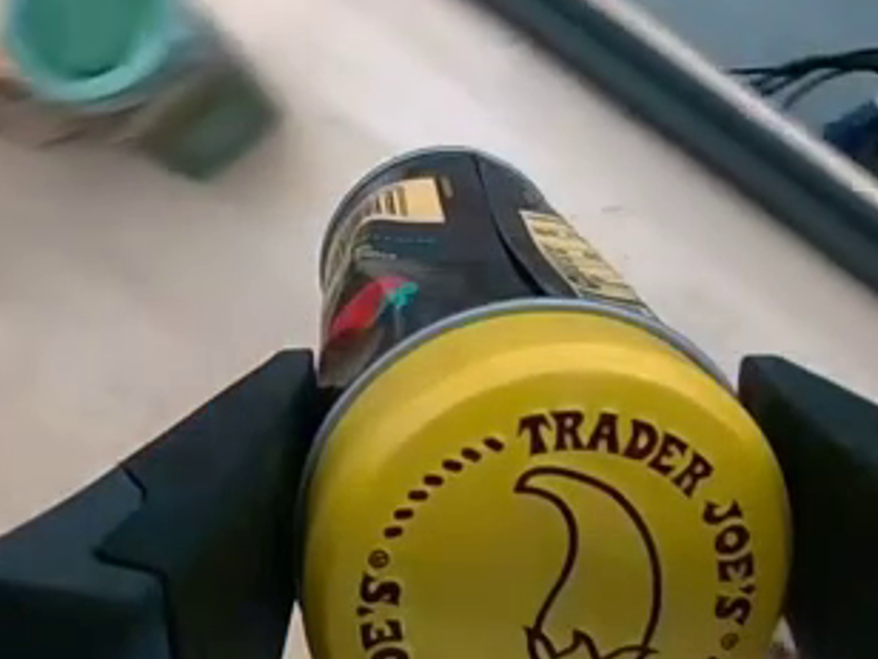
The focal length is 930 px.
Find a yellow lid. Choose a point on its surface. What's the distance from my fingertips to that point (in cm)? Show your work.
Where the fingertips would meet: pixel (535, 384), depth ≈ 10.9 cm
Yellow lid: pixel (545, 512), depth ≈ 7.9 cm
Ahead = object depth - fingertip depth = 7.9 - 10.9 = -3.0 cm
Right of the fingertips ≈ -0.2 cm
Down from the fingertips ≈ 0.6 cm
Total distance = sqrt(ahead^2 + right^2 + down^2) = sqrt((-3.0)^2 + (-0.2)^2 + 0.6^2) = 3.1 cm
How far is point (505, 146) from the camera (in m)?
0.323
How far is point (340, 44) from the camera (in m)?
0.328
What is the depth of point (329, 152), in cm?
32.5
